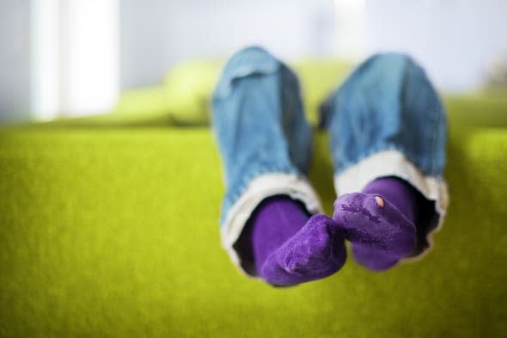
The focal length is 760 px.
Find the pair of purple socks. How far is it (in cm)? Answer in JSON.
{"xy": [324, 236], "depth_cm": 95.0}
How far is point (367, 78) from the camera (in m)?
1.305
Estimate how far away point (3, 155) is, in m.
1.268
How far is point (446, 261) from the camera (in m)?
1.222
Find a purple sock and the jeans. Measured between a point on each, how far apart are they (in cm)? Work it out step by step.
Purple sock: pixel (293, 242), depth ≈ 98.2 cm
Jeans: pixel (353, 122), depth ≈ 126.1 cm
Difference across the image ≈ 20.7 cm
Depth difference = 126.1 − 98.2 = 27.9 cm
Straight-line distance = √(difference across the image² + depth difference²) = √(20.7² + 27.9²) = 34.7 cm
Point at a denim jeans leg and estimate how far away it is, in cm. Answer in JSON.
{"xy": [259, 139], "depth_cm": 122.3}
